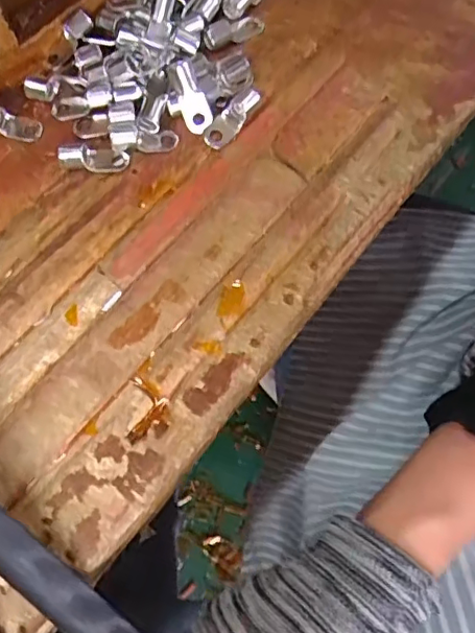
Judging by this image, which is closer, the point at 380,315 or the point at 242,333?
the point at 242,333

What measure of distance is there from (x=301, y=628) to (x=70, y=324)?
0.14 metres

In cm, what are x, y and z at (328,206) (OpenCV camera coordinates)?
(3.9, -4.9, 26.2)

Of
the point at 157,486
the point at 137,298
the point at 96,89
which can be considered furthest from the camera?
the point at 96,89

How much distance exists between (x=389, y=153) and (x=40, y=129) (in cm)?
16.5

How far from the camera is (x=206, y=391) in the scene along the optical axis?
23.4 centimetres

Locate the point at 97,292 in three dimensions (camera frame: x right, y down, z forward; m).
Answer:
(-0.060, -0.010, 0.250)

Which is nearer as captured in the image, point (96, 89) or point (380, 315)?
point (96, 89)

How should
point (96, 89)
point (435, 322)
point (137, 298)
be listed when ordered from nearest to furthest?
point (137, 298)
point (96, 89)
point (435, 322)

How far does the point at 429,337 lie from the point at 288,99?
23.3 cm

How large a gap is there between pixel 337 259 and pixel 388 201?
0.04m

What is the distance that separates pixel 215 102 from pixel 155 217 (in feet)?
0.21

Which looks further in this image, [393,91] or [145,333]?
[393,91]

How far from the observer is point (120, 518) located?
0.22 meters

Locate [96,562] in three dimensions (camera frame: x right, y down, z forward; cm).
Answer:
(-5.0, 8.7, 21.4)

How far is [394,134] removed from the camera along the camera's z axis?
0.27 meters

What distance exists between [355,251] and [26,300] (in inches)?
5.62

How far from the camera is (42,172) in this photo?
26.9cm

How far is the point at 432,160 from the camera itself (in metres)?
0.27

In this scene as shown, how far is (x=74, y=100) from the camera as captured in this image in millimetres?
283

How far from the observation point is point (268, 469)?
502 mm

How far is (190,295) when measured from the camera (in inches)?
9.78

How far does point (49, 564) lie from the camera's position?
0.669ft
